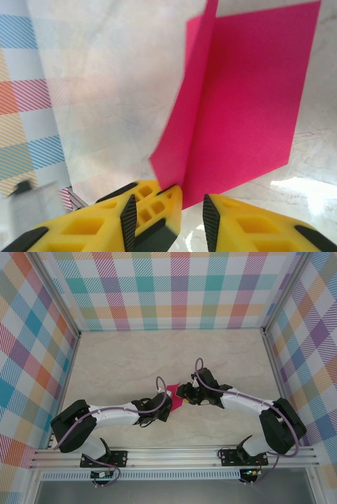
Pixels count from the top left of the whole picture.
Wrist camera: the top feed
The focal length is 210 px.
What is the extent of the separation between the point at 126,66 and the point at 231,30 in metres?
0.147

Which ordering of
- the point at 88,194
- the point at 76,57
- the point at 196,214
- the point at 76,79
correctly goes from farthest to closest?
the point at 88,194 → the point at 76,79 → the point at 76,57 → the point at 196,214

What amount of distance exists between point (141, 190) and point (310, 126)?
0.443 ft

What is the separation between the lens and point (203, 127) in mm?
182

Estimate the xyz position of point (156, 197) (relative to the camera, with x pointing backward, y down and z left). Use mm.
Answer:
(-172, 59, 8)

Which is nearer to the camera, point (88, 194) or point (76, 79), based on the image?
point (76, 79)

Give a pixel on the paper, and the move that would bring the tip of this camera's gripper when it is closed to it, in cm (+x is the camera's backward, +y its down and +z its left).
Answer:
(247,105), offset (-5.6, -5.1, -5.7)

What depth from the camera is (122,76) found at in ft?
0.870

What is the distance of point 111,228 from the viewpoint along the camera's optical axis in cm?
6.2

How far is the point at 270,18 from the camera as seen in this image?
0.125 meters

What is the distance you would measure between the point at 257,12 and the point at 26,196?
0.173 meters

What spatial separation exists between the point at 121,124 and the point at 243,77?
0.643 feet

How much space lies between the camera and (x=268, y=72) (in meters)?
0.133

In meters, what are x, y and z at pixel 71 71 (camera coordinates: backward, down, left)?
(-0.403, -0.109, 0.185)

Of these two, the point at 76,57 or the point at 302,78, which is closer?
the point at 302,78

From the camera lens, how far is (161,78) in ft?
0.696

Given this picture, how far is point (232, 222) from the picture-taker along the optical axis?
0.064 metres

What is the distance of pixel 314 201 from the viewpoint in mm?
131
